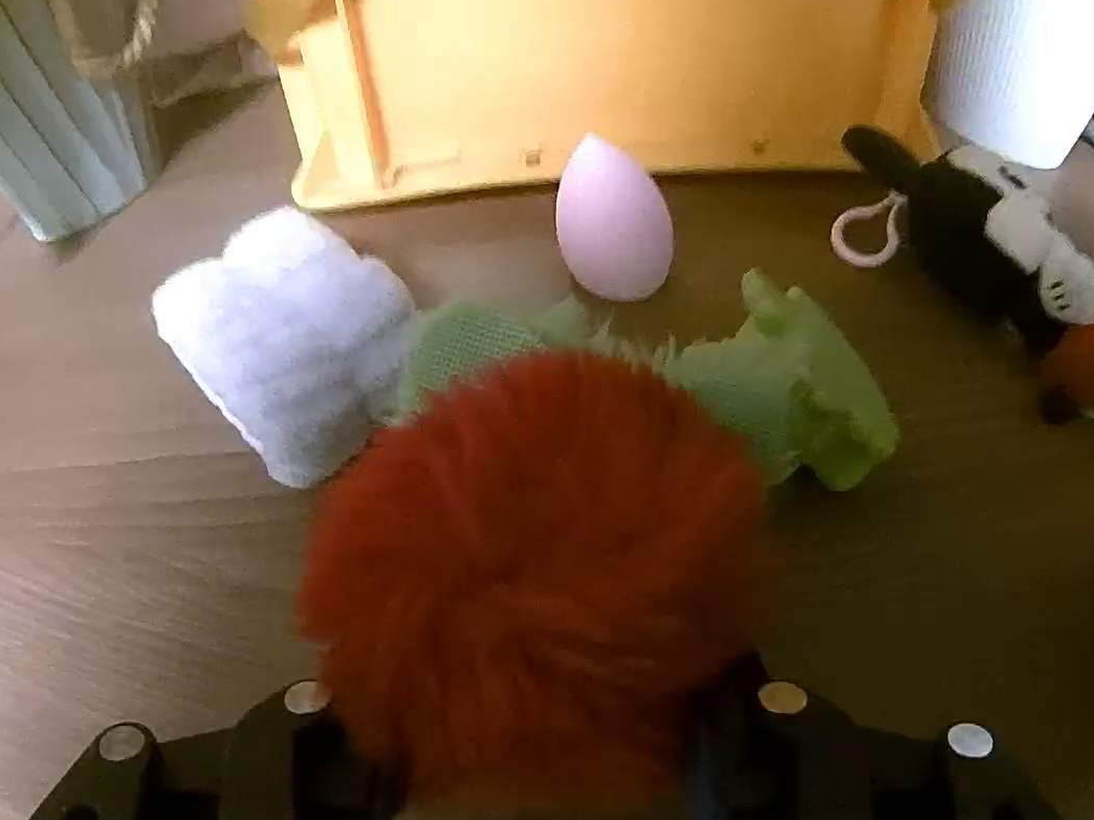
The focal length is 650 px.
Is there a white folded towel in this image? (yes/no)
yes
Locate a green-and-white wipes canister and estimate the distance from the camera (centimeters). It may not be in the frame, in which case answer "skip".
skip
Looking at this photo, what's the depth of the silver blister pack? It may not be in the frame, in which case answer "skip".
skip
